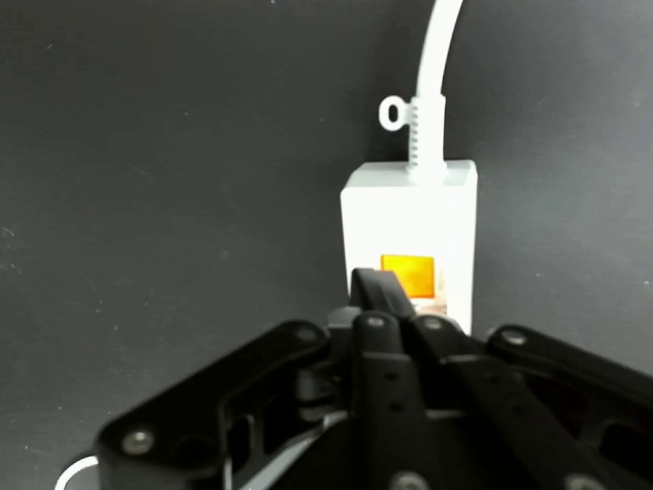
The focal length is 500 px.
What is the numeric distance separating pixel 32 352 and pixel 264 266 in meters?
0.224

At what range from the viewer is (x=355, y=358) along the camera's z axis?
10.7cm

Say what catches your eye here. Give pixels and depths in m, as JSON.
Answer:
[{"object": "orange switch", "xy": [418, 272], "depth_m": 0.200}]

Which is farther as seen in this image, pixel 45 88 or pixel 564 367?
pixel 45 88

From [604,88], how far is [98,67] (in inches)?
8.96

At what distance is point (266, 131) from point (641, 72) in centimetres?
14.9

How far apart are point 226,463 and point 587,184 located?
0.597ft

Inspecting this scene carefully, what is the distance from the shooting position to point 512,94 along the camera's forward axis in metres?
0.202

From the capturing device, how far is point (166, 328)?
12.29 inches

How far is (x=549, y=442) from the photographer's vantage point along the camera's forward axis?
81mm

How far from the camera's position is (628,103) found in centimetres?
19.3

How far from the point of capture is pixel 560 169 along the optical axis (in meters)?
0.208

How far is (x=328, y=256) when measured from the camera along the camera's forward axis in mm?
257

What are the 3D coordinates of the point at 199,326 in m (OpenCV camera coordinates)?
(-0.079, 0.050, 0.303)

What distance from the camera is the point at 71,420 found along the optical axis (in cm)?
38.7

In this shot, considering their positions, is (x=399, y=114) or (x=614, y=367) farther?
(x=399, y=114)

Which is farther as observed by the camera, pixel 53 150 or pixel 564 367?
pixel 53 150

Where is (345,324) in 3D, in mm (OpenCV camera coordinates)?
(5, 23, 144)
